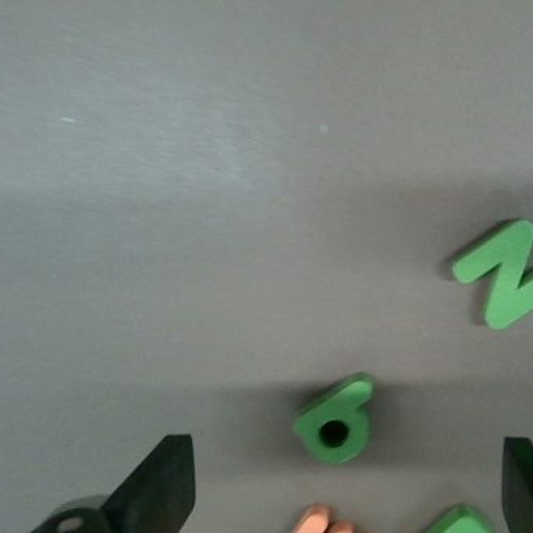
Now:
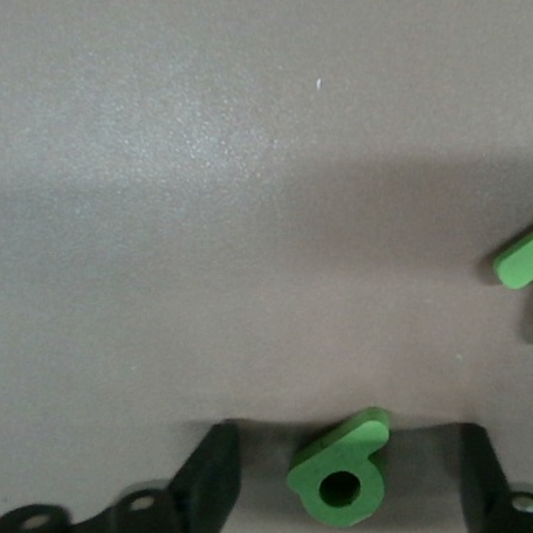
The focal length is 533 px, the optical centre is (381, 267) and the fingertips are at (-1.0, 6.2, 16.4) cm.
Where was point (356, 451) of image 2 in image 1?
[347, 404]
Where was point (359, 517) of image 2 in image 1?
[348, 455]
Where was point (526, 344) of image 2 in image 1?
[475, 325]
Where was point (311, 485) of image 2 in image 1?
[311, 431]
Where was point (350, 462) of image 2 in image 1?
[342, 413]
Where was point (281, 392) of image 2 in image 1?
[290, 360]
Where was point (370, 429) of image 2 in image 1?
[357, 388]
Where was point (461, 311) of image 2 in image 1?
[426, 300]
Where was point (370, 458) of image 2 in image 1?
[358, 409]
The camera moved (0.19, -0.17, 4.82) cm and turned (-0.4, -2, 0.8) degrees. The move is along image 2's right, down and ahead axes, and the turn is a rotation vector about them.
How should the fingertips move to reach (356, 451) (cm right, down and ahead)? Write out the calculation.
Same point in image 1: (347, 404)
Lens distortion: small
Without the rotation = (347, 404) rotated by (0.4, 2, -0.8) degrees = (368, 400)
Parallax in y = 400 - 451 = -51 px
Pixels from centre = 400 - 267 = 133 px
Depth = (focal length * move down - pixels from centre * move ahead) / parallax = (533 * (-0.17) - 133 * 4.82) / (-51) = (-90.61 - 641.06) / (-51) = -731.67 / (-51) = 14.3 cm
Right of the camera = (x - centre x) * depth / focal length = (356 - 381) * 14.3 / 533 = -0.7 cm
Down from the camera = (y - centre y) * depth / focal length = (451 - 267) * 14.3 / 533 = 4.9 cm
From the fingertips = (right, down, depth) - fingertips = (-0.7, 4.9, 14.3) - (-1.0, 6.2, 16.4) = (0.3, -1.3, -2.1) cm
Would closing now pinch that exact spot? maybe
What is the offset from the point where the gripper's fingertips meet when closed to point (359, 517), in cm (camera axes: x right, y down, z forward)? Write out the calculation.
Same point in image 1: (348, 455)
Lens distortion: small
Without the rotation = (348, 455) rotated by (0.4, 2, -0.8) degrees = (369, 451)
Parallax in y = 451 - 517 = -66 px
Pixels from centre = 451 - 267 = 184 px
Depth = (focal length * move down - pixels from centre * move ahead) / parallax = (533 * (-0.17) - 184 * 4.82) / (-66) = (-90.61 - 886.88) / (-66) = -977.49 / (-66) = 14.8 cm
Right of the camera = (x - centre x) * depth / focal length = (359 - 381) * 14.8 / 533 = -0.6 cm
Down from the camera = (y - centre y) * depth / focal length = (517 - 267) * 14.8 / 533 = 6.9 cm
From the fingertips = (right, down, depth) - fingertips = (-0.6, 6.9, 14.8) - (-1.0, 6.2, 16.4) = (0.4, 0.7, -1.6) cm
Would closing now pinch that exact spot? yes
